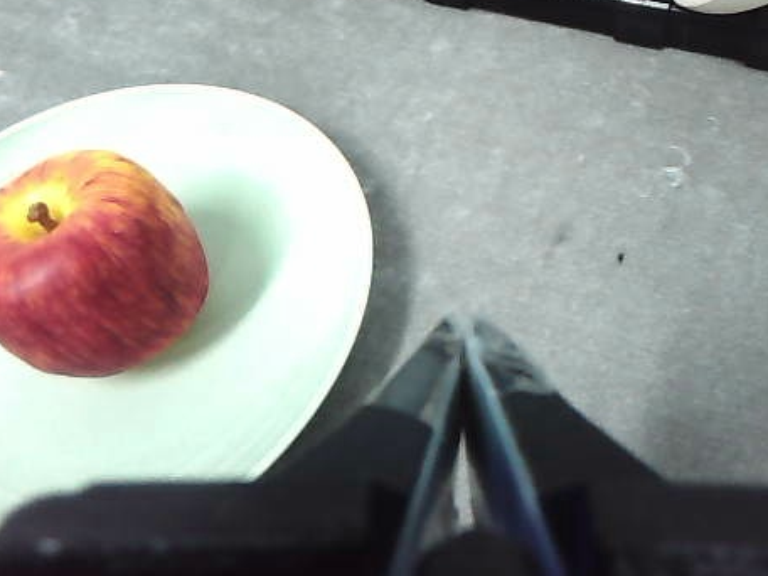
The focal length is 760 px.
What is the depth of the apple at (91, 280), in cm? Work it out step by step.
Physical size: about 7.4 cm
Endpoints: (15, 178), (150, 358)
Size in pixels = sqrt((150 - 15)^2 + (358 - 178)^2) = 225 px
Depth = focal length * physical size / size in pixels = 760 * 7.4 / 225 = 25.0 cm
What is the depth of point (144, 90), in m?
0.326
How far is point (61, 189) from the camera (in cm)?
24.4
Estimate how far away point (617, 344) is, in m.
0.269
